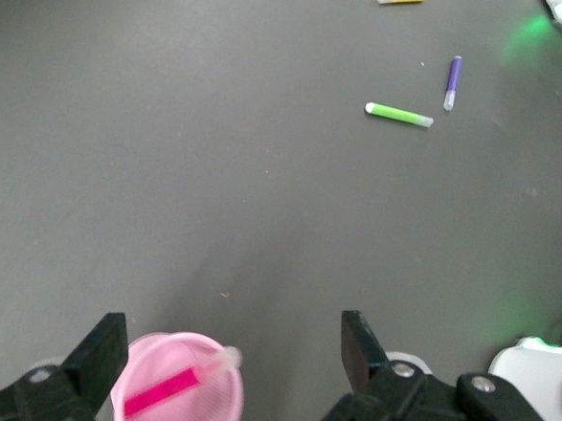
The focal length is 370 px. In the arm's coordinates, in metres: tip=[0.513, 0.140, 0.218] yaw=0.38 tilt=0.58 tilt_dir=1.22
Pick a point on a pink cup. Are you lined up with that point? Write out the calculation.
Pink cup: at (158, 354)
Going straight down, the gripper lands at: (158, 330)
Error right in the picture ≈ -0.003 m
Error up in the picture ≈ -0.019 m
Picture right, in the arm's axes = (cos(yaw), sin(yaw)) = (cos(0.38), sin(0.38)) = (0.929, 0.371)
Picture up, in the arm's axes = (-sin(yaw), cos(yaw)) = (-0.371, 0.929)
Move = error right × picture right + error up × picture up = -0.003 × (0.929, 0.371) + (-0.019) × (-0.371, 0.929) = (0.004, -0.019) m
Target = tip + move = (0.513, 0.140) + (0.004, -0.019) = (0.517, 0.121) m
Distance to move = √(0.004² + (-0.019)²) = 0.019 m
Lined up (within 0.02 m)? 0.019 < 0.02, so yes
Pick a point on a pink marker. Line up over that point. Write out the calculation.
Pink marker: at (227, 359)
Going straight down, the gripper lands at: (158, 330)
Error right in the picture ≈ 0.040 m
Error up in the picture ≈ -0.020 m
Picture right, in the arm's axes = (cos(yaw), sin(yaw)) = (cos(0.38), sin(0.38)) = (0.929, 0.371)
Picture up, in the arm's axes = (-sin(yaw), cos(yaw)) = (-0.371, 0.929)
Move = error right × picture right + error up × picture up = 0.040 × (0.929, 0.371) + (-0.020) × (-0.371, 0.929) = (0.045, -0.004) m
Target = tip + move = (0.513, 0.140) + (0.045, -0.004) = (0.558, 0.136) m
Distance to move = √(0.045² + (-0.004)²) = 0.045 m
Lined up to begin with (within 0.02 m)? 0.045 ≥ 0.02, so no
